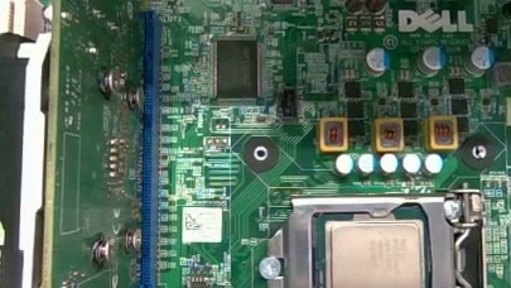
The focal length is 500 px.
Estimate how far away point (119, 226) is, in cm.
13.5
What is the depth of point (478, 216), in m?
0.17
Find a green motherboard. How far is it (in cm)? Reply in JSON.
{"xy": [305, 104], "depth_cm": 17.3}
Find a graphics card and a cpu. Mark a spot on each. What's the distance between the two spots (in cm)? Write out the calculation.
Graphics card: at (10, 212), depth ≈ 9.7 cm
Cpu: at (377, 265), depth ≈ 16.3 cm
Offset in the image plane ≈ 8.7 cm
Depth offset = 16.3 − 9.7 = 6.6 cm
Distance = √(offset in the image plane² + depth offset²) = √(8.7² + 6.6²) = 10.9 cm
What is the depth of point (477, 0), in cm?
17.8
